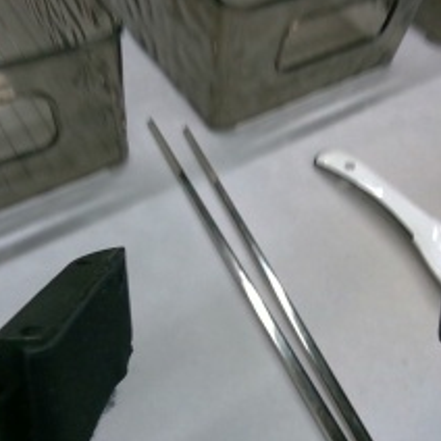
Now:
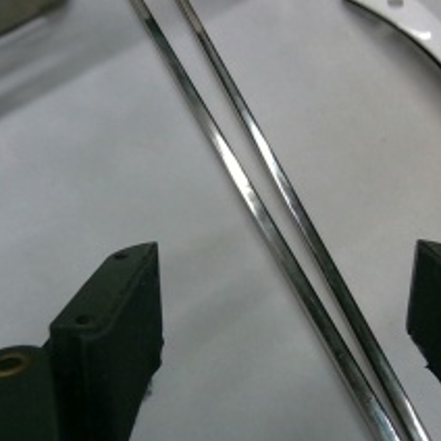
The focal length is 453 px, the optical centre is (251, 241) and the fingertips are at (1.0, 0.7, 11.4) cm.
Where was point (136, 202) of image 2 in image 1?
[163, 293]
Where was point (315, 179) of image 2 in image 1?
[298, 281]
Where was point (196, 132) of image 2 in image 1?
[210, 246]
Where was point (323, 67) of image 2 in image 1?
[302, 206]
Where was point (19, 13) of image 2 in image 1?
[91, 166]
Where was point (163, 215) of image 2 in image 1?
[182, 302]
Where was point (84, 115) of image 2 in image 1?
[131, 233]
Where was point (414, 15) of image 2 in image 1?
[364, 175]
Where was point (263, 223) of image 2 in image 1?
[260, 313]
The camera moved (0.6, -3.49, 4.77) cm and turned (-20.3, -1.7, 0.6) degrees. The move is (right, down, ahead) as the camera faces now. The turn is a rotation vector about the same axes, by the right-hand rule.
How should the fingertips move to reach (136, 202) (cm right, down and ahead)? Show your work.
In image 1: (163, 293)
Lens distortion: small
Corrected for the turn = (163, 293) rotated by (20.3, 1.7, -0.6) degrees = (175, 131)
Shift in y = 131 - 202 = -71 px
Pixels from centre = 131 - 241 = -110 px
Depth = (focal length * move down - pixels from centre * move ahead) / shift = (453 * (-3.49) - (-110) * 4.77) / (-71) = (-1580.97 - (-524.7)) / (-71) = -1056.27 / (-71) = 14.9 cm
Right of the camera = (x - centre x) * depth / focal length = (136 - 251) * 14.9 / 453 = -3.8 cm
Down from the camera = (y - centre y) * depth / focal length = (202 - 241) * 14.9 / 453 = -1.3 cm
Offset = (right, down, depth) - fingertips = (-3.8, -1.3, 14.9) - (1.0, 0.7, 11.4) = (-4.8, -2.0, 3.5) cm
Would closing now pinch that exact spot? no
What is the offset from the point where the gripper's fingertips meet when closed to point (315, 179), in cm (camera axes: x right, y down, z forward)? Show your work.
In image 1: (298, 281)
Lens distortion: small
Corrected for the turn = (298, 281) rotated by (20.3, 1.7, -0.6) degrees = (313, 117)
Shift in y = 117 - 179 = -62 px
Pixels from centre = 117 - 241 = -124 px
Depth = (focal length * move down - pixels from centre * move ahead) / shift = (453 * (-3.49) - (-124) * 4.77) / (-62) = (-1580.97 - (-591.48)) / (-62) = -989.49 / (-62) = 16.0 cm
Right of the camera = (x - centre x) * depth / focal length = (315 - 251) * 16.0 / 453 = 2.3 cm
Down from the camera = (y - centre y) * depth / focal length = (179 - 241) * 16.0 / 453 = -2.2 cm
Offset = (right, down, depth) - fingertips = (2.3, -2.2, 16.0) - (1.0, 0.7, 11.4) = (1.3, -2.9, 4.6) cm
Would closing now pinch that exact spot? no
